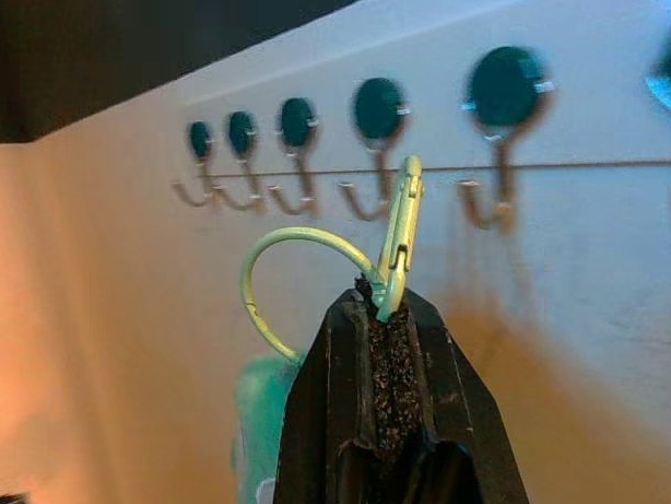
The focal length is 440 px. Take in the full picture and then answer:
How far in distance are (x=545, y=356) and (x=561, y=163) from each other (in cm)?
5.3

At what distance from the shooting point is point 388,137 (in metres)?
0.139

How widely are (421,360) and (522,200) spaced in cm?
6.0

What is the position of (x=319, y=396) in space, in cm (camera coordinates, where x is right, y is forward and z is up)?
(-0.3, 7.4, -2.4)

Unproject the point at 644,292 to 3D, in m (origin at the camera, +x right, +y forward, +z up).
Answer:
(0.070, 0.100, -0.009)

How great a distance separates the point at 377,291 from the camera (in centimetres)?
8.9

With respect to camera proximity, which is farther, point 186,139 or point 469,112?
point 186,139

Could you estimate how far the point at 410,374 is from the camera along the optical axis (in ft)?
0.249

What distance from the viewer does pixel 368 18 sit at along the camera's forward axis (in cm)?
13.7

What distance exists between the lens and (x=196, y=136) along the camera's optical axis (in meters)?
0.242

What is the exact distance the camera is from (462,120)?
0.119 metres

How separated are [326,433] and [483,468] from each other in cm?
2.3

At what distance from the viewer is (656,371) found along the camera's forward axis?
10.2 centimetres

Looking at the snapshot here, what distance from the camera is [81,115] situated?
0.399 m

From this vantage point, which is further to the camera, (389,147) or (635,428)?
(389,147)

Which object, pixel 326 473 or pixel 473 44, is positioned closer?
pixel 326 473

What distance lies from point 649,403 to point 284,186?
145 millimetres

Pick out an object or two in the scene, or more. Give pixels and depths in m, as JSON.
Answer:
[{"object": "hooks", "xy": [495, 144], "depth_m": 0.114}, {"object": "pale green clip", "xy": [399, 238], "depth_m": 0.088}]
